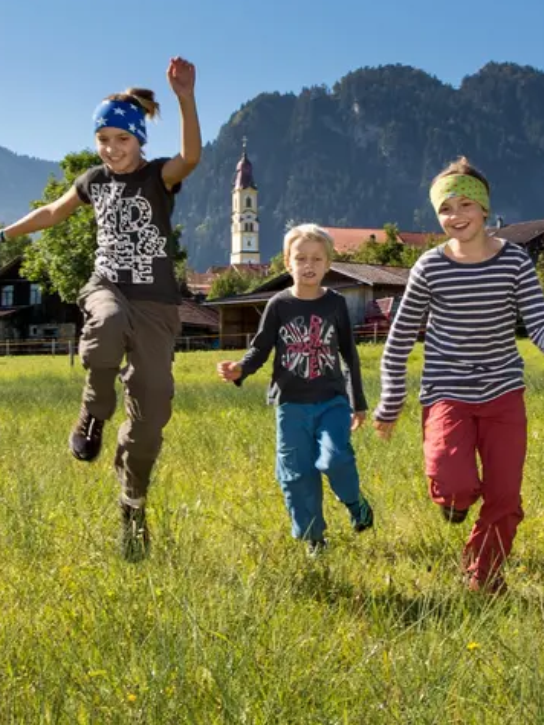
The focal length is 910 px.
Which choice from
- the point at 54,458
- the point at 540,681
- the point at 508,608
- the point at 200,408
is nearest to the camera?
the point at 540,681

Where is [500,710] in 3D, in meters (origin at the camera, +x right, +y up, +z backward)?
(0.58, -0.89, -2.29)

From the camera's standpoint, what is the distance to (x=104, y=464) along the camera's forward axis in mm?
7046

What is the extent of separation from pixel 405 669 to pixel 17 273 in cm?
7720

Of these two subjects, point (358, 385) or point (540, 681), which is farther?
point (358, 385)

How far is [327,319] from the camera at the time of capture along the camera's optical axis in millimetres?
4685

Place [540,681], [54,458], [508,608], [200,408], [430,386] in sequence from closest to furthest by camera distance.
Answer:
[540,681] → [508,608] → [430,386] → [54,458] → [200,408]

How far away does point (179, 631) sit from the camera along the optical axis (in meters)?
2.63

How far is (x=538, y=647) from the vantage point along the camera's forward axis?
245cm

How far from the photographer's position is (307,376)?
4.63 meters

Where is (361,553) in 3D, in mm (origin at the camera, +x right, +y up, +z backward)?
(445, -951, -4513)

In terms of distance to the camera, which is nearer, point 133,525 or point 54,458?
point 133,525

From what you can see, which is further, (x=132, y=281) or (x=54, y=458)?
(x=54, y=458)

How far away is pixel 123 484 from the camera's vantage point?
4476 mm

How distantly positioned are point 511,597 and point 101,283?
2363mm

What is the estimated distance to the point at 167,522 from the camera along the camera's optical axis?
371 centimetres

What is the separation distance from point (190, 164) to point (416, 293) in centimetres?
124

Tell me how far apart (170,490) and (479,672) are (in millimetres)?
3690

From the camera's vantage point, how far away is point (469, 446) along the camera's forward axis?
3974 millimetres

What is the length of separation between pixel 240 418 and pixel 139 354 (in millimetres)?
5857

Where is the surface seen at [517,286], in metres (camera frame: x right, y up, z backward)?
(1.10, 0.34, -4.06)

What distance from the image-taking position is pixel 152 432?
171 inches

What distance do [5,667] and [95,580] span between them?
0.47 m
